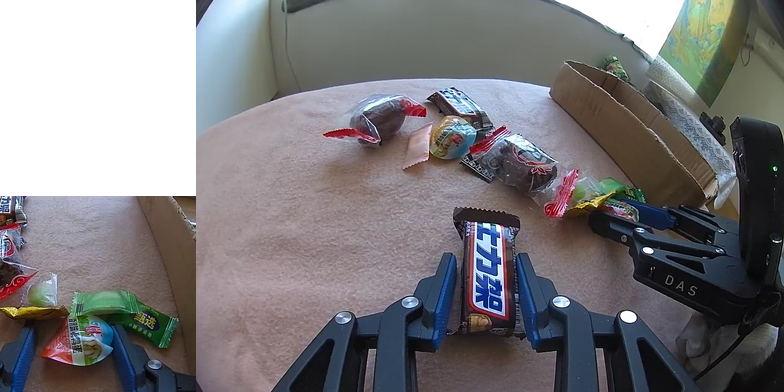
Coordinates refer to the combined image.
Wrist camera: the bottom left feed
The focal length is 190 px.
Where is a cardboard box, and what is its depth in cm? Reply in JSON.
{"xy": [172, 233], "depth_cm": 11.8}
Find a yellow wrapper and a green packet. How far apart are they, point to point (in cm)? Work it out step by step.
Yellow wrapper: pixel (30, 312), depth ≈ 11.2 cm
Green packet: pixel (124, 316), depth ≈ 11.9 cm
Gap in the image plane ≈ 6.0 cm
Depth gap = 11.9 - 11.2 = 0.7 cm
Straight-line distance = √(gap in the image plane² + depth gap²) = √(6.0² + 0.7²) = 6.0 cm
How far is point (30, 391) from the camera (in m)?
0.10
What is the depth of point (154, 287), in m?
0.14
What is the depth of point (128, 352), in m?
0.09
